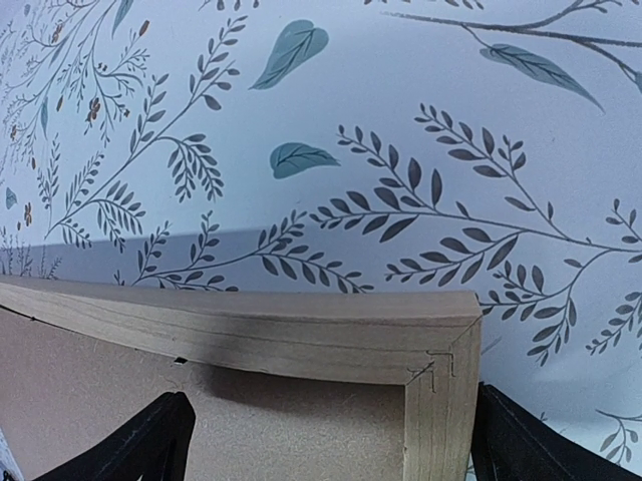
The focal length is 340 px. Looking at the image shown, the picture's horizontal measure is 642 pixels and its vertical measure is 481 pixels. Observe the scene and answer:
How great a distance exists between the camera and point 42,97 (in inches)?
6.62

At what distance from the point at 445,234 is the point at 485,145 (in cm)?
2.9

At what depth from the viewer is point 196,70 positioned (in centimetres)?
12.0

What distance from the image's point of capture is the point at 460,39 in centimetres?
8.7

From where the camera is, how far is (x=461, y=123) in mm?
90

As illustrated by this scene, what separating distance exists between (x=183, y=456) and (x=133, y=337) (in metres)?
0.05

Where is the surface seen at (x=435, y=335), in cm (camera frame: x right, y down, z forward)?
(2.7, 2.3, 7.6)

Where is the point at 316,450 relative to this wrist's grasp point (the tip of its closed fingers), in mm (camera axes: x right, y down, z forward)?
(-4, 21, 10)

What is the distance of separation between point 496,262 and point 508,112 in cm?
4.4

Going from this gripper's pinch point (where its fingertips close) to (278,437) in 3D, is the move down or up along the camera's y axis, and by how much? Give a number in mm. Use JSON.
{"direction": "down", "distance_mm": 19}

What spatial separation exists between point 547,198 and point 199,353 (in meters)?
0.12

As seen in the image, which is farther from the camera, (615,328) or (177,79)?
(177,79)

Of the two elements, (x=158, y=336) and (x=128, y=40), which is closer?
(x=158, y=336)

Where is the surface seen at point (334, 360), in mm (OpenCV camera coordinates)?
(3, 32, 86)

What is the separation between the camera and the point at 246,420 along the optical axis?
0.363ft

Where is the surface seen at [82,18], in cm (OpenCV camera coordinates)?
(-15.4, -14.1, 15.0)

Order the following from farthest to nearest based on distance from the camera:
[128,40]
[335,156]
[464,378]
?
1. [128,40]
2. [335,156]
3. [464,378]

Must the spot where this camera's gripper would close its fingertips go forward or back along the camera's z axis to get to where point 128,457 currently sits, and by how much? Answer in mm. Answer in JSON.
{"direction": "back", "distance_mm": 35}

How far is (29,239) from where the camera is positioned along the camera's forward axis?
18.2 cm

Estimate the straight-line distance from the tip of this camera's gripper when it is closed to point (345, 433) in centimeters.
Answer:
1.5

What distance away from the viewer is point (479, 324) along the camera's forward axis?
0.07 metres

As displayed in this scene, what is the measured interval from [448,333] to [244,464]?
0.10 m

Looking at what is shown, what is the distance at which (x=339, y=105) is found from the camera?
0.10 metres

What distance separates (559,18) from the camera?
0.246ft

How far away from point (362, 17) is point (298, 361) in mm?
109

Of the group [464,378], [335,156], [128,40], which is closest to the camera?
[464,378]
